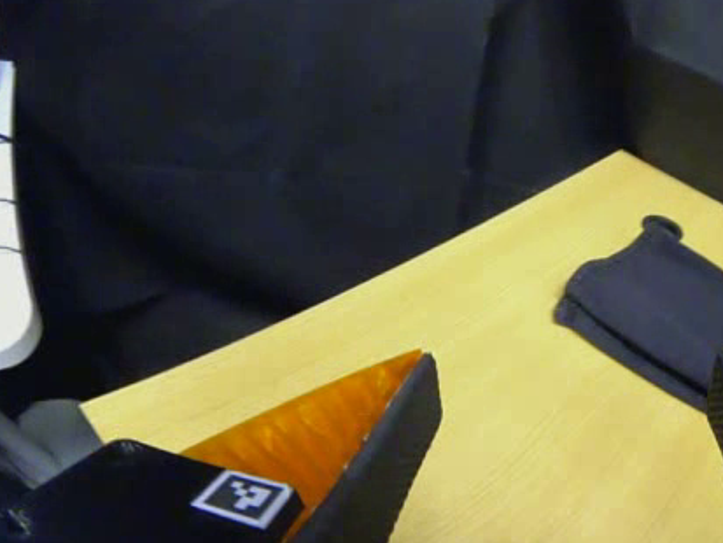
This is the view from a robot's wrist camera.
1. Which has more distance from the camera: the point at (652, 251) or the point at (121, 142)? Answer in a sentence.
Out of the point at (121, 142) and the point at (652, 251), the one further from the camera is the point at (121, 142).
2. Tell me how far into the scene the point at (363, 268) sits, measured from the camera. Report lengths in cm. Answer in a sentence.
The distance from the camera to the point at (363, 268) is 98.7 cm.
3. farther from camera: the point at (114, 207) than the point at (680, 281)? (Y/N)
Y
4. From the point at (680, 281), how far is the point at (121, 142)? Report lengths in cm. Answer in a sentence.
From the point at (680, 281) to the point at (121, 142) it is 76.4 cm.
5. How much distance lies between the point at (517, 74) and the point at (363, 268), point to point? Report lengths in cm. Answer in a sentence.
The estimated distance from the point at (363, 268) to the point at (517, 74) is 45.6 cm.
6. From where this photo was taken, how far away is the point at (146, 165)? Report lengths in cm. Answer in a sentence.
The distance from the camera to the point at (146, 165) is 80.7 cm.
7. Estimate the camera's range to the point at (517, 74). Report lengths in cm. Tell me briefly.
The depth of the point at (517, 74) is 75.3 cm.
